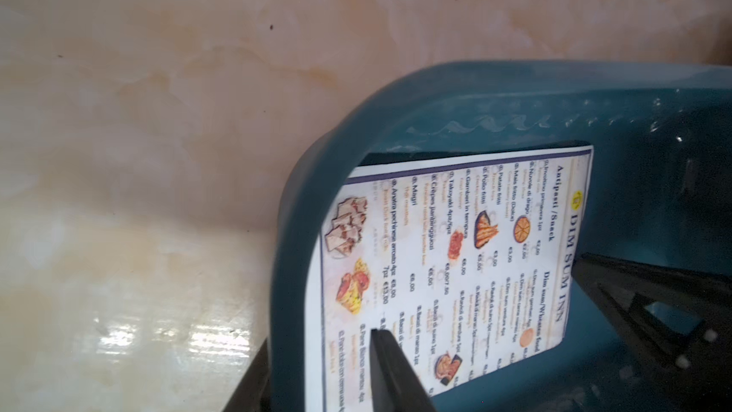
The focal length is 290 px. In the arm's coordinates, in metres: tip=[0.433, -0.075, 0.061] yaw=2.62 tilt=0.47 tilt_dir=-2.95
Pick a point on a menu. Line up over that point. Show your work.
Menu: pixel (469, 260)
Spot straight below the gripper: (294, 287)
Gap right in the picture ≈ 0.102 m
Gap up in the picture ≈ -0.001 m
Picture right, in the arm's axes = (cos(yaw), sin(yaw)) = (cos(2.62), sin(2.62)) = (-0.867, 0.498)
Picture up, in the arm's axes = (-sin(yaw), cos(yaw)) = (-0.498, -0.867)
Move = gap right × picture right + gap up × picture up = 0.102 × (-0.867, 0.498) + (-0.001) × (-0.498, -0.867) = (-0.088, 0.052) m
New position = tip + move = (0.433, -0.075) + (-0.088, 0.052) = (0.345, -0.023) m
Length of the move = √((-0.088)² + 0.052²) = 0.102 m
Lined up before the move (within 0.02 m)? 0.102 ≥ 0.02, so no
